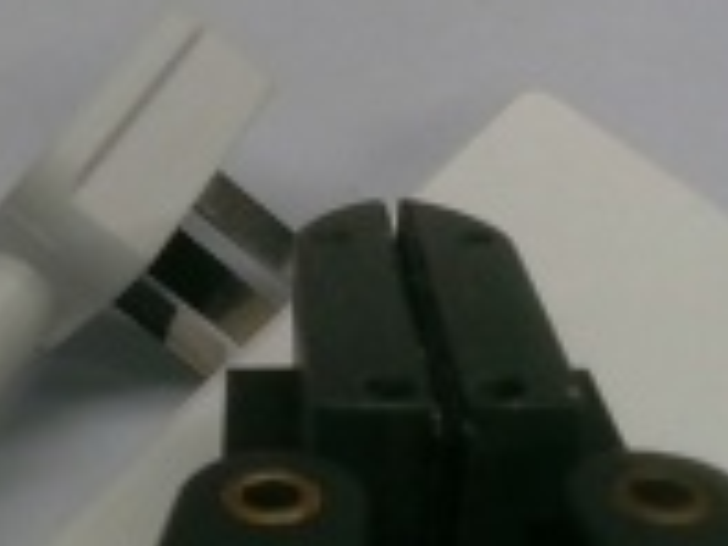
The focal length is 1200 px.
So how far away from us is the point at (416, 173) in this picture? Around 17.4 centimetres
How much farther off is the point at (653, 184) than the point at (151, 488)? Around 3.3 centimetres
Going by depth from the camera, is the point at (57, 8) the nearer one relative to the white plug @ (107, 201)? No
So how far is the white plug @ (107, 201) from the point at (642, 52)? Around 10.4 centimetres
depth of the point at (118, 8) Around 18.1 centimetres
